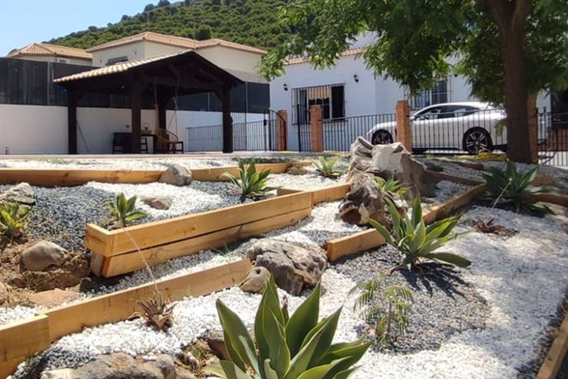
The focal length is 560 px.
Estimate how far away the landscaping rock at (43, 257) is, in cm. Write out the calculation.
Edges: (20, 265), (64, 248)
Actual span: about 30.2 cm
Span in the image = sqrt((64 - 20)^2 + (265 - 248)^2) = 47 px
Distance from the camera = focal length * actual span / span in the image = 560 * 30.2 / 47 = 359.8 cm
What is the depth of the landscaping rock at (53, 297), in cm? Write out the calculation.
Edges: (29, 303), (79, 293)
Actual span: about 30.6 cm
Span in the image = sqrt((79 - 29)^2 + (303 - 293)^2) = 51 px
Distance from the camera = focal length * actual span / span in the image = 560 * 30.6 / 51 = 336.0 cm
